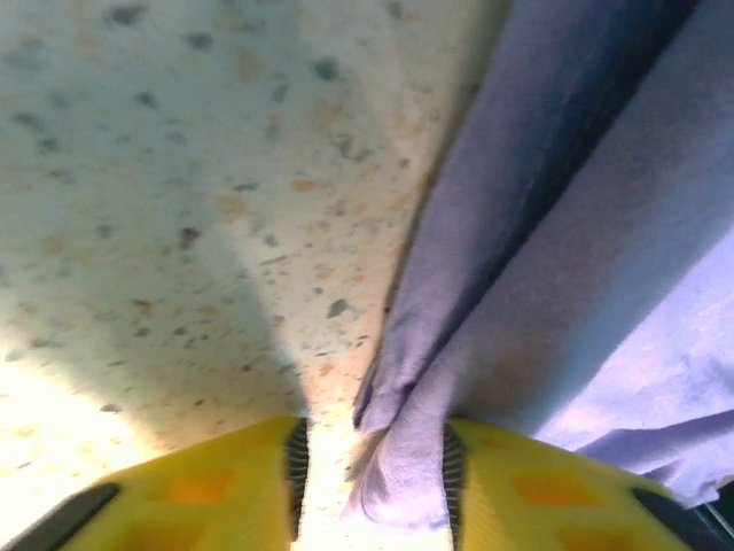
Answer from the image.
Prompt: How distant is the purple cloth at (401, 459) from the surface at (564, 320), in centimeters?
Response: 5.2 cm

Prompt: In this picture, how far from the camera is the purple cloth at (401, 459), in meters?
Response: 0.104 m

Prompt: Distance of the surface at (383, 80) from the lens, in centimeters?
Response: 5.1 cm

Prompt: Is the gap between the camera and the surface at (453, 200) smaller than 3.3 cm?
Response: no

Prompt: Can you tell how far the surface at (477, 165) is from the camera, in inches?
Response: 2.5 in

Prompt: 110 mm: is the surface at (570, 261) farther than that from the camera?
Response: no

